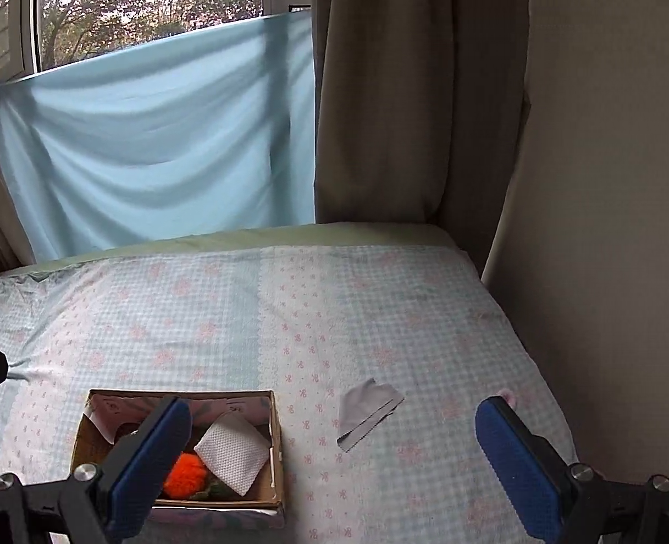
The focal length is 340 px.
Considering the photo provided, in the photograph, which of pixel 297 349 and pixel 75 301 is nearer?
pixel 297 349

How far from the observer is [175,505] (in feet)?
0.964

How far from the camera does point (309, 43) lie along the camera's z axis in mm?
838

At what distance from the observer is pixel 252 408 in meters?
0.452

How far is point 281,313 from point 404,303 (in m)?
0.258

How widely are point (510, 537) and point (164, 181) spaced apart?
4.184 ft

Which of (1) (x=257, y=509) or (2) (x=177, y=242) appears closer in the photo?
(1) (x=257, y=509)

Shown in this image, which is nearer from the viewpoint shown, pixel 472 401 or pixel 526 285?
pixel 472 401

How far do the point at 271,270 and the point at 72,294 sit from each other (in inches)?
22.54

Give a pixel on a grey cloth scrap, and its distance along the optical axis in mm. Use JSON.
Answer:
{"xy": [366, 416], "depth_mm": 499}

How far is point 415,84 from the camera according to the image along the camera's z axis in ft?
2.329

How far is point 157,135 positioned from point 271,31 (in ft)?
1.563

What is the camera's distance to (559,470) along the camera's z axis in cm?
6.0

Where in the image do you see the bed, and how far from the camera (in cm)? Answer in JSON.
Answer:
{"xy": [385, 324], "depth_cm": 65.5}

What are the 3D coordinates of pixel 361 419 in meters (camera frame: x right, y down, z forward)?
(0.043, 0.231, 0.495)

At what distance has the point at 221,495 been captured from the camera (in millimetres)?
369

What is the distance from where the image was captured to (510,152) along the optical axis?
79.4cm

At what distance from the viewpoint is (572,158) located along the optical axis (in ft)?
1.917

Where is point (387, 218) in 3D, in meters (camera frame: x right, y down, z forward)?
(0.154, -0.158, 0.967)
